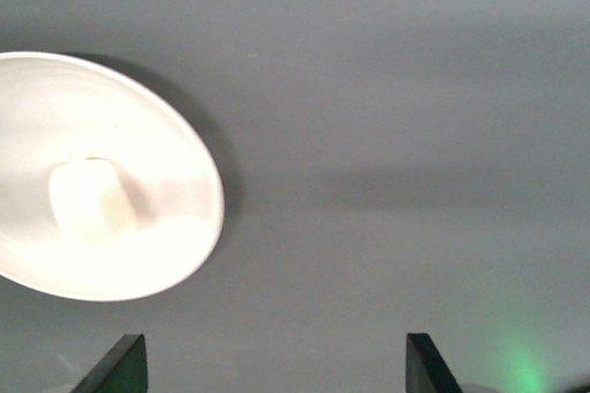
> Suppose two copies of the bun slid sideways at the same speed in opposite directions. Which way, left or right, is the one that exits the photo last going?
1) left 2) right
2
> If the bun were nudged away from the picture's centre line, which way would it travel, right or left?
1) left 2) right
1
